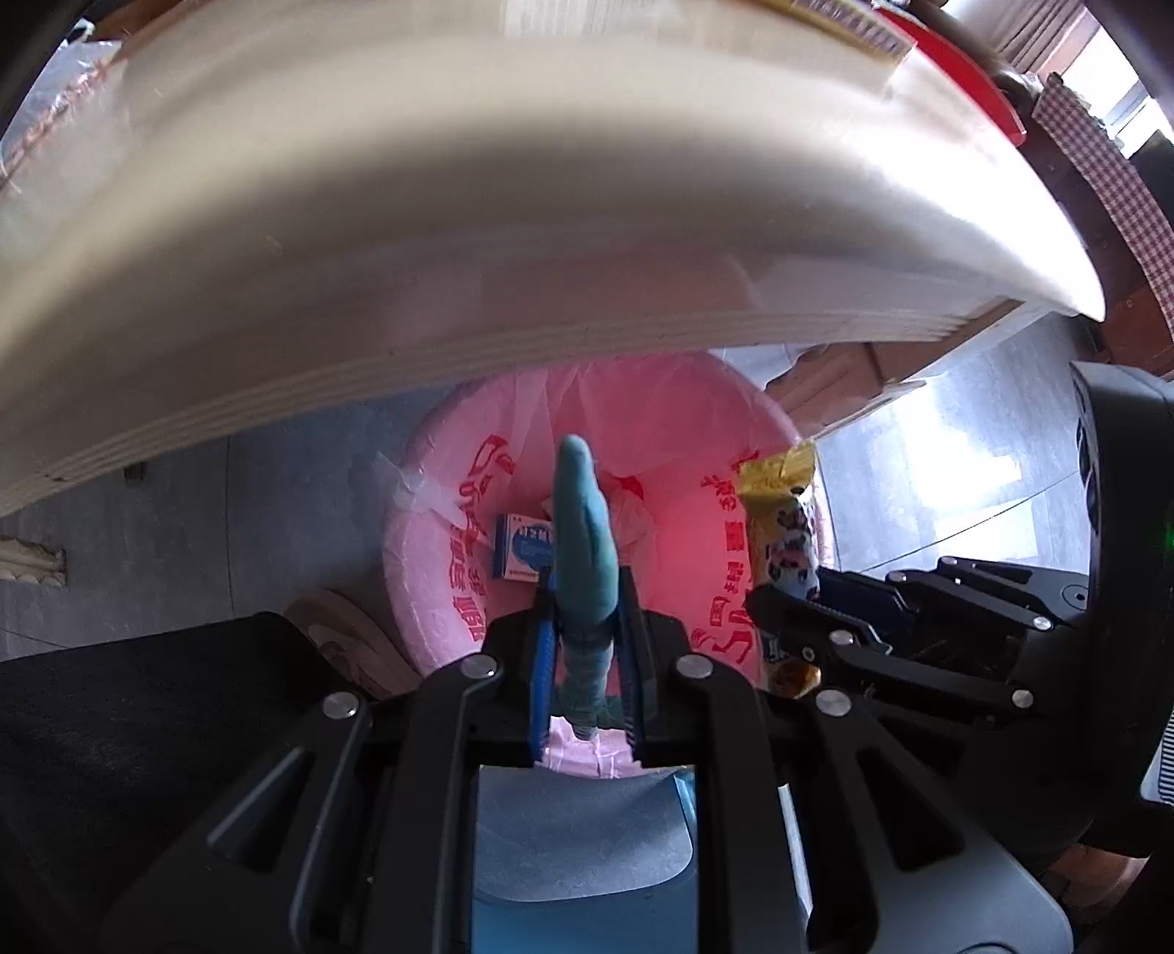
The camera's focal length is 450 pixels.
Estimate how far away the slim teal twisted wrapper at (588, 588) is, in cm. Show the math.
Real span ≈ 1.4 cm
Edges: (555, 589), (619, 588)
Apparent span = √((619 − 555)² + (589 − 588)²) = 64 px
Depth = focal length × real span ÷ apparent span = 450 × 1.4 ÷ 64 = 9.8 cm
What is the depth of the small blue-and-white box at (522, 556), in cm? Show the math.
Real span ≈ 6.2 cm
Edges: (521, 581), (525, 516)
Apparent span = √((525 − 521)² + (581 − 516)²) = 65 px
Depth = focal length × real span ÷ apparent span = 450 × 6.2 ÷ 65 = 42.9 cm
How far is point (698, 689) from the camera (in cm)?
7.1
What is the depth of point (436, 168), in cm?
5.3
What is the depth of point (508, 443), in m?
0.324
